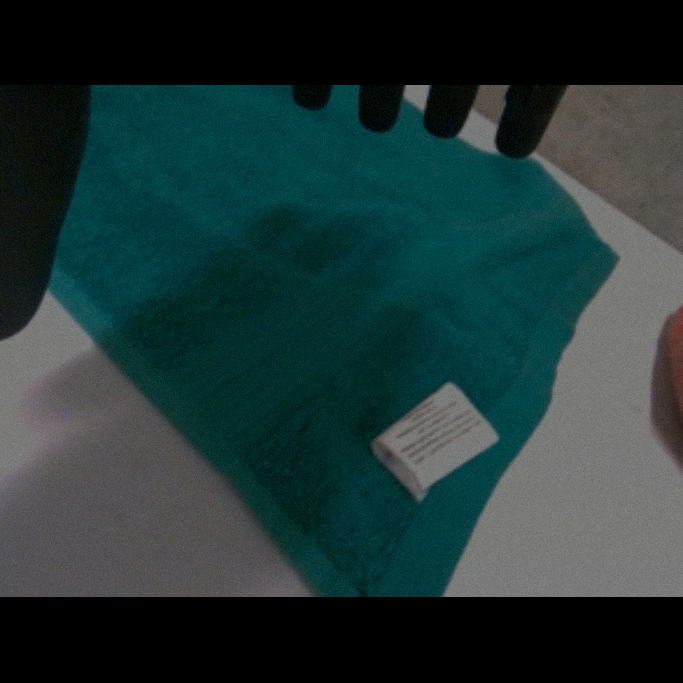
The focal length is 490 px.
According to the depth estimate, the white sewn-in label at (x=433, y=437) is 16.3 cm from the camera.
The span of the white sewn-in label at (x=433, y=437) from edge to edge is 2.3 cm.
